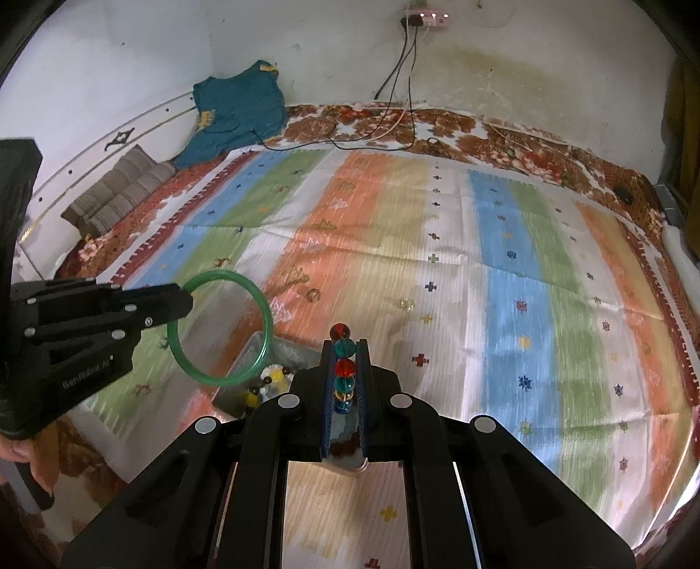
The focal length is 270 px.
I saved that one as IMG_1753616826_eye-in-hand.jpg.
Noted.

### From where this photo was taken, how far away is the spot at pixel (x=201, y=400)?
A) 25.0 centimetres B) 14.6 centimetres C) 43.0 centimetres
A)

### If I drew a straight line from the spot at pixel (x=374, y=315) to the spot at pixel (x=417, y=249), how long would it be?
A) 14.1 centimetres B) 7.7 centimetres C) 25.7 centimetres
A)

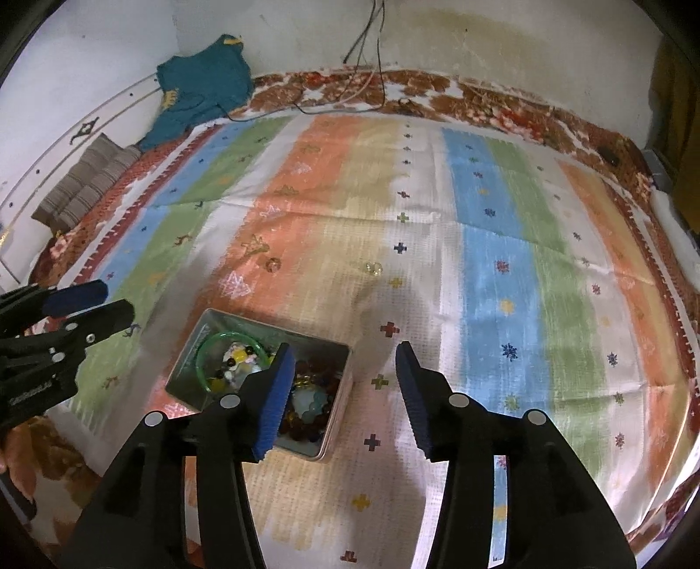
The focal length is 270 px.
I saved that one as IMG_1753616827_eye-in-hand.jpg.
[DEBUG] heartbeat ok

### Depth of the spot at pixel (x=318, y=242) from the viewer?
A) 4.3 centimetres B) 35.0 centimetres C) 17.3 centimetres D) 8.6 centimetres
B)

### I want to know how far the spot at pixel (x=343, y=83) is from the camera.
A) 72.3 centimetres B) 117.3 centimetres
A)

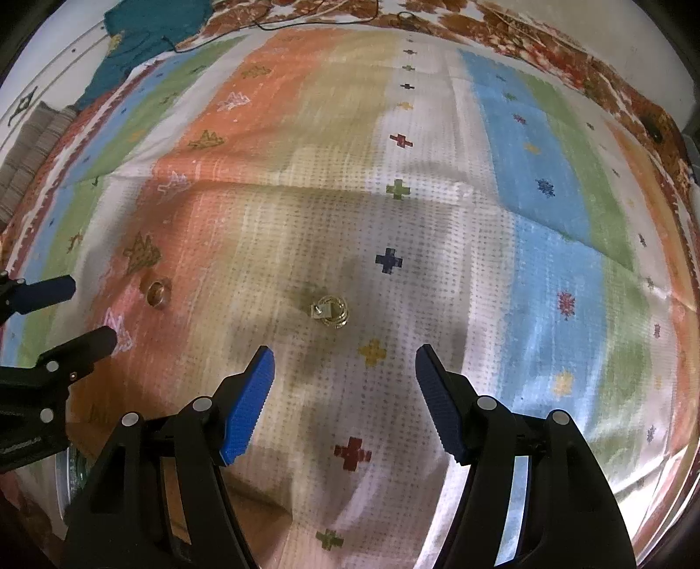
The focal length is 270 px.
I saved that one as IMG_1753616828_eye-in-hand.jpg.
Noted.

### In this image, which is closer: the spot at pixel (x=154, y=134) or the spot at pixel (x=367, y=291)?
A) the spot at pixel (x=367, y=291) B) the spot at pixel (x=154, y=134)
A)

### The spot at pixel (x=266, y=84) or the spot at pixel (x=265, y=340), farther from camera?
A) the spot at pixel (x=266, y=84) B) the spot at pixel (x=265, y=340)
A)

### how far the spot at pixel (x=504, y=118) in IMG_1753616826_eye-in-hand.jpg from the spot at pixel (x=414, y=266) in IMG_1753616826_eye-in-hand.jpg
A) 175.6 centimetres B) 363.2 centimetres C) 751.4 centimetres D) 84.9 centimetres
D)

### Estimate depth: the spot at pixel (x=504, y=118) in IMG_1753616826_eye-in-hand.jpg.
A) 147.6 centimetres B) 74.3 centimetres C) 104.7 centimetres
B)

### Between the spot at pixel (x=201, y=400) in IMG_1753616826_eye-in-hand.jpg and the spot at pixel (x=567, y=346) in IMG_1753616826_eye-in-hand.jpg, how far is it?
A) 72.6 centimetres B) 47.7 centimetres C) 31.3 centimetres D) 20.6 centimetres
B)

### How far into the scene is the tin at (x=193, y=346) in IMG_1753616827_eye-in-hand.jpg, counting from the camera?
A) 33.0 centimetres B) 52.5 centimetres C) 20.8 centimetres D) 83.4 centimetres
C)

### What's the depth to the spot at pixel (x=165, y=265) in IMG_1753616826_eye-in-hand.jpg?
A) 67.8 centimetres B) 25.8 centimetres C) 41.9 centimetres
C)

